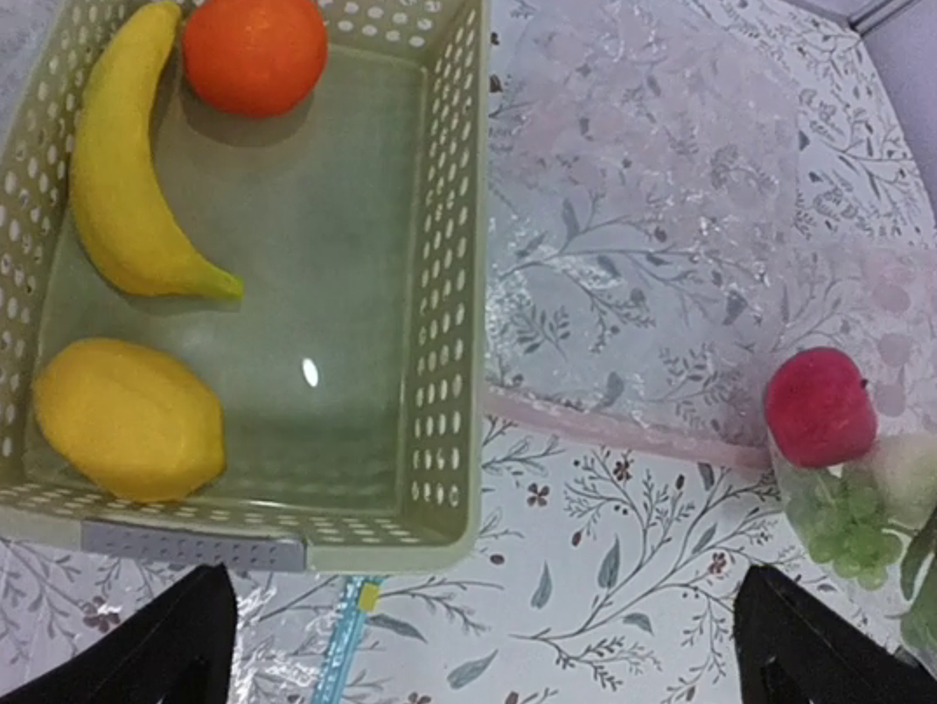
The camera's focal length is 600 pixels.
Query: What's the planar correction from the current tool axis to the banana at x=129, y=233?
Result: The gripper should go 14.3 centimeters left and 2.3 centimeters up.
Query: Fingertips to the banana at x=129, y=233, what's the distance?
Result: Something like 20.1 centimeters.
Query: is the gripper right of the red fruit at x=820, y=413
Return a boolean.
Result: false
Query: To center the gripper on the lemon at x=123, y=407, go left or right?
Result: Confirmed: left.
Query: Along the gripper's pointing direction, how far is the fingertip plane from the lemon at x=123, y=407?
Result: About 9.5 centimeters, forward only.
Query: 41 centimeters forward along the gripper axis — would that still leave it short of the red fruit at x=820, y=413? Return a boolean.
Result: false
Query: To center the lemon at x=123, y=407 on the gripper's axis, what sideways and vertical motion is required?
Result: In the gripper's frame, pointing the fingers straight at the lemon at x=123, y=407 calls for a shift of 13.5 centimeters left and 3.1 centimeters down.
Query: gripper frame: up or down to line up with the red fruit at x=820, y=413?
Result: It's down in the gripper's frame.
